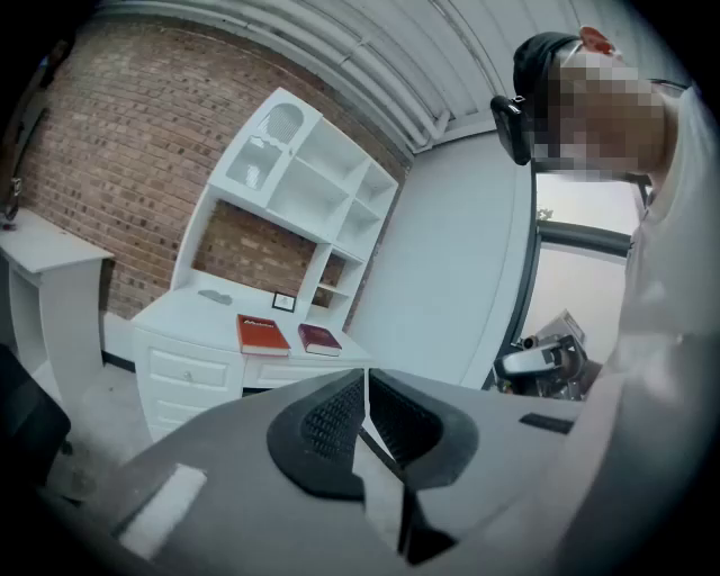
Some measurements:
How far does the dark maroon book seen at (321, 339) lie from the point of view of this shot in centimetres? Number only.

73.6

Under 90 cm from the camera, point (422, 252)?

No

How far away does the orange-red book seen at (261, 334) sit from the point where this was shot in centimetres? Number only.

56.0

